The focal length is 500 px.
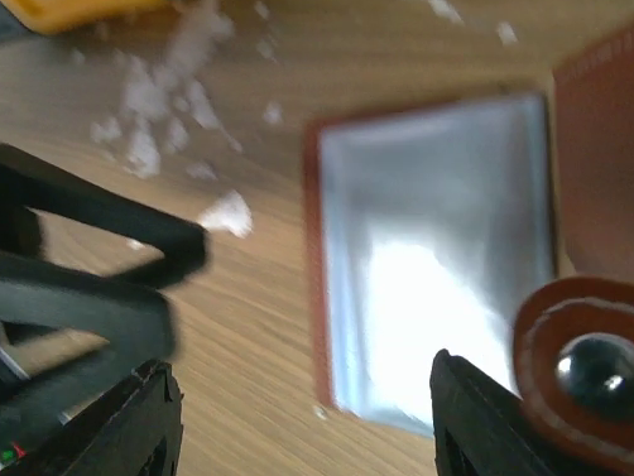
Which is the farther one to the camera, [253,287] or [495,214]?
[253,287]

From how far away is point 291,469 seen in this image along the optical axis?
205mm

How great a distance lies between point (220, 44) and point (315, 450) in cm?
17.2

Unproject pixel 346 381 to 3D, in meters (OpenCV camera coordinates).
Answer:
(0.010, 0.051, 0.177)

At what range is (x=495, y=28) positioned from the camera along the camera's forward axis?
137mm

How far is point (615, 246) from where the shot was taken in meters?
0.116

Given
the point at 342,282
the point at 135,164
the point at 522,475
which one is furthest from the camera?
the point at 135,164

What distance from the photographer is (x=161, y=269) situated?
15.2cm

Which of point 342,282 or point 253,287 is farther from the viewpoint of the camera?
point 253,287

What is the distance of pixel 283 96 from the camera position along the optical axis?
18.9 centimetres

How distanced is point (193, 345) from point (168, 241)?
0.349 feet

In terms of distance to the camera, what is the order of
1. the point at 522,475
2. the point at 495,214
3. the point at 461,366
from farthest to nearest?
the point at 495,214 > the point at 461,366 > the point at 522,475

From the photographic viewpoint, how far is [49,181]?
142 millimetres

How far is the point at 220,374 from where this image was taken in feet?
0.753

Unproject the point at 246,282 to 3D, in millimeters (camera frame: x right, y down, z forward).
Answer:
(-30, 19, 212)

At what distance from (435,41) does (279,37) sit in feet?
0.218

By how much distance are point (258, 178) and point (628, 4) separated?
0.441 feet

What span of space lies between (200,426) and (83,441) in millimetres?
194

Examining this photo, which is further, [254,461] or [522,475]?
[254,461]

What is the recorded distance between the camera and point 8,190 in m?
0.143

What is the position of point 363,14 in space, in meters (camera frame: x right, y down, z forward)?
(0.015, -0.075, 0.163)

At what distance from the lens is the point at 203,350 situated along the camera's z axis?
0.773 feet

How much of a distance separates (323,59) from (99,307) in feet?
0.386
